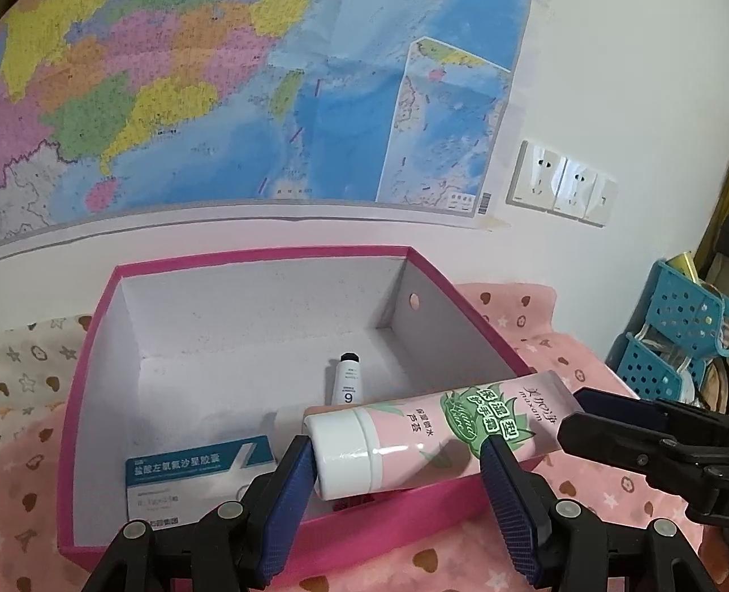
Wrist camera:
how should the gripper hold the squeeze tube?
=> gently, so it doesn't squash the contents out
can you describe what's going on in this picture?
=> a black gripper is holding a pink and white tube over an open white box with pink edges. inside the box there's a blue and white carton and a small white tube with a black top. a colorful map hangs on the wall behind, with some wall sockets and blue baskets off to the right.
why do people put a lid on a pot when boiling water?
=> it traps the heat so the water boils faster.
Find the depth of the pink tube seen at (x=427, y=436).
=> about 117mm
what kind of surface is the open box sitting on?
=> pink patterned fabric, like bedding
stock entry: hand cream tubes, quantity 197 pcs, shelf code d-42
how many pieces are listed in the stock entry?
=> 197 pcs
Please report the distance between the lens and the pink box seen at (x=388, y=526).
=> about 149mm
Based on this photo, what's the distance between the black cap seen at (x=350, y=357) and the pink box seen at (x=388, y=526)?
=> about 183mm
